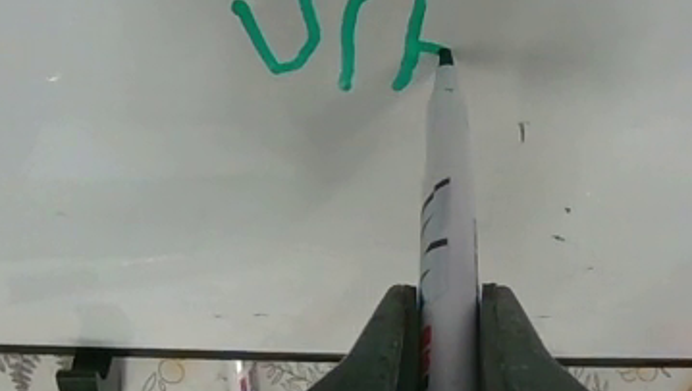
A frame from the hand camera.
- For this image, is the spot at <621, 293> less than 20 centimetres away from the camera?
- No
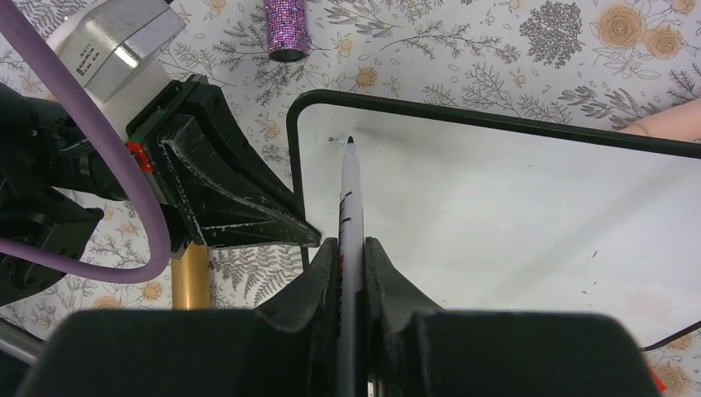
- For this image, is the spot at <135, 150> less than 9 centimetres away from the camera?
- No
